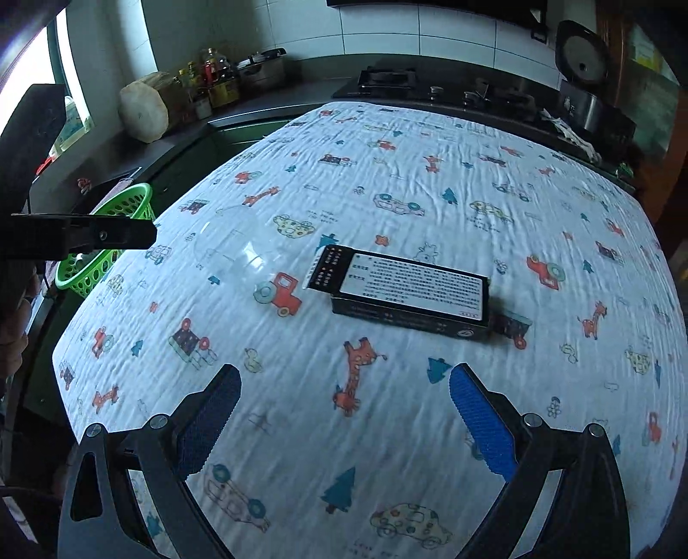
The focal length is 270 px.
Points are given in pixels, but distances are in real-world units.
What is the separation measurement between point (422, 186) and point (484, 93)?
0.74 meters

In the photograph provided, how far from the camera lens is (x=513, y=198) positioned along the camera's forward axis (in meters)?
0.26

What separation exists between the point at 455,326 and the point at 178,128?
115.1 cm

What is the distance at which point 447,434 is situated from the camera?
0.13m

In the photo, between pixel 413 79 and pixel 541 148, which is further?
pixel 413 79

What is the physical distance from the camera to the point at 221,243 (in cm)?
25.3

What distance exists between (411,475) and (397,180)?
28.9 centimetres

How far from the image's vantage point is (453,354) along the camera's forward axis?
6.43 inches

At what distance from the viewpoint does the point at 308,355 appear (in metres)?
0.17

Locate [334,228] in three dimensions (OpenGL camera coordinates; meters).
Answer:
(-0.008, 0.060, -0.245)

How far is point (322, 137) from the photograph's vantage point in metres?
0.39

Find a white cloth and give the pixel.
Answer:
[387, 387]

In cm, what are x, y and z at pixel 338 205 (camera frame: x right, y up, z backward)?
(-0.5, 9.1, -26.7)

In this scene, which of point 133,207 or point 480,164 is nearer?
point 480,164

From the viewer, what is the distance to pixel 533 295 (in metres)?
0.18

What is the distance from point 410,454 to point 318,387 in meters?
0.07

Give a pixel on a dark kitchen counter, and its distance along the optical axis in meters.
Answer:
(301,81), 0.927 meters

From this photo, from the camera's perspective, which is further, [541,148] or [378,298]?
[541,148]

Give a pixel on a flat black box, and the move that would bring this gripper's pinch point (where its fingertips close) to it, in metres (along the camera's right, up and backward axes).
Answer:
(408, 287), offset (0.043, 0.040, -0.046)

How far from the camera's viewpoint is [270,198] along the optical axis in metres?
0.29

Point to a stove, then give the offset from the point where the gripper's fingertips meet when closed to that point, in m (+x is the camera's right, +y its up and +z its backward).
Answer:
[387,79], offset (0.151, 0.766, -0.549)
